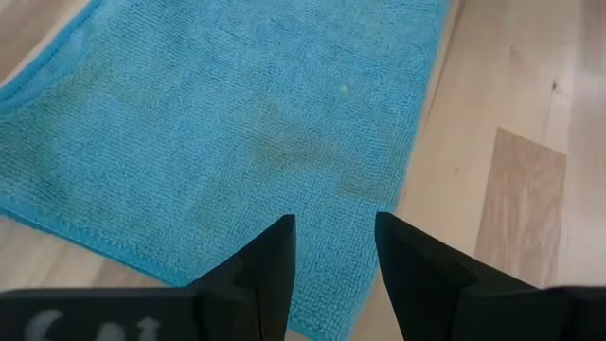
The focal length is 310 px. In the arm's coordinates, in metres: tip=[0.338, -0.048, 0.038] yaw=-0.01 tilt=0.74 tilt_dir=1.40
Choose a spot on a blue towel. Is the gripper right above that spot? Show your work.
Blue towel: at (206, 116)
Going straight down, the gripper lands at: (313, 245)
Gap right in the image ≈ -0.058 m
Gap up in the image ≈ 0.066 m
Image right, in the arm's axes = (cos(yaw), sin(yaw)) = (cos(-0.01), sin(-0.01)) = (1.000, -0.010)
Image up, in the arm's axes = (-sin(yaw), cos(yaw)) = (0.010, 1.000)
Move = gap right × image right + gap up × image up = -0.058 × (1.000, -0.010) + 0.066 × (0.010, 1.000) = (-0.057, 0.067) m
New position = tip + move = (0.338, -0.048) + (-0.057, 0.067) = (0.281, 0.019) m
Distance to move = √((-0.057)² + 0.067²) = 0.088 m
Lined up (within 0.02 m)? 0.088 ≥ 0.02, so no
